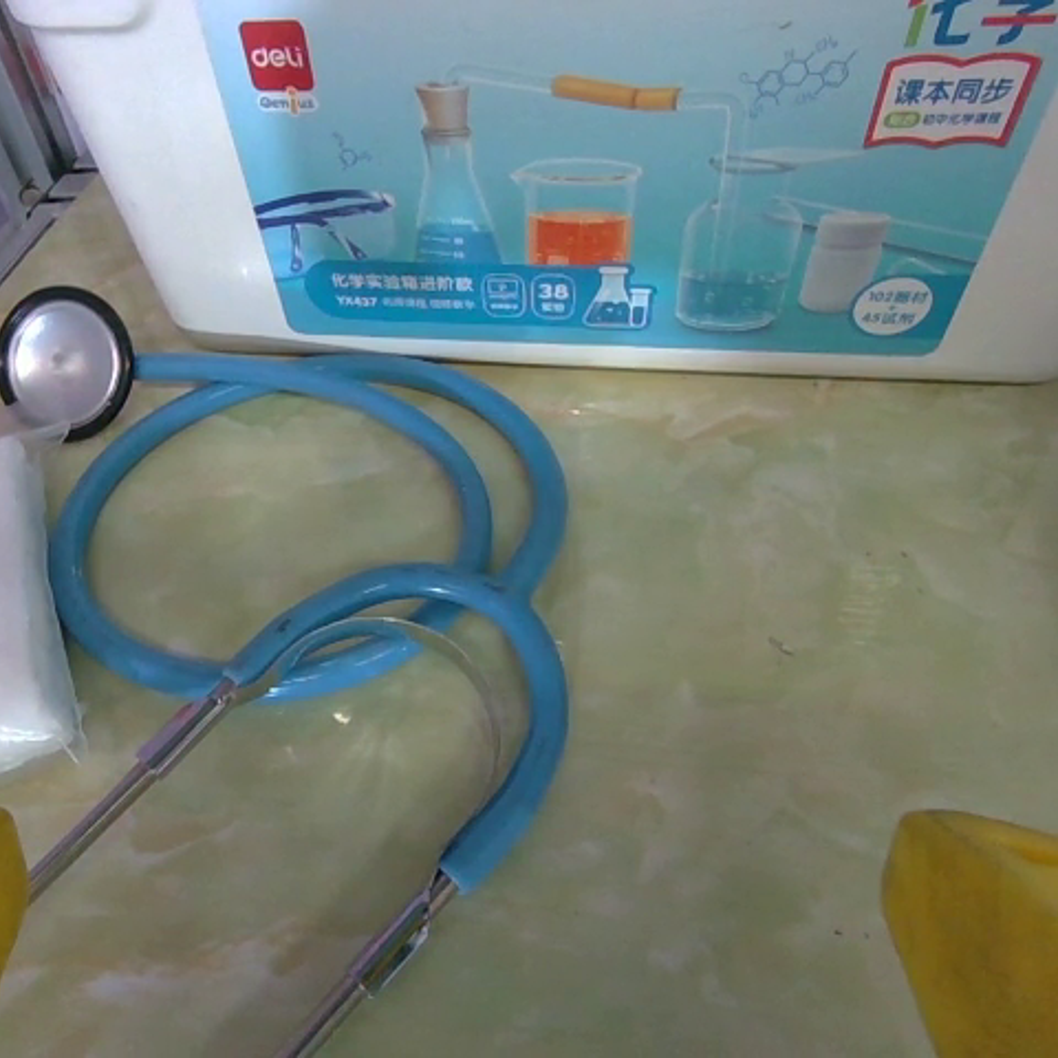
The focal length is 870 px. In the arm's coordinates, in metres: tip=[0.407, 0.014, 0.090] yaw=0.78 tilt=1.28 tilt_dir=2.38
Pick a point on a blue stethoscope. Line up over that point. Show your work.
Blue stethoscope: at (67, 364)
Where the gripper would land: (482, 1002)
Offset right in the image ≈ -0.119 m
Offset up in the image ≈ 0.163 m
Image right, in the arm's axes = (cos(yaw), sin(yaw)) = (cos(0.78), sin(0.78)) = (0.711, 0.703)
Image up, in the arm's axes = (-sin(yaw), cos(yaw)) = (-0.703, 0.711)
Move = offset right × image right + offset up × image up = -0.119 × (0.711, 0.703) + 0.163 × (-0.703, 0.711) = (-0.199, 0.032) m
Goal = tip + move = (0.407, 0.014) + (-0.199, 0.032) = (0.208, 0.046) m
Length of the move = √((-0.199)² + 0.032²) = 0.202 m
Already lined up (within 0.02 m)? 0.202 ≥ 0.02, so no
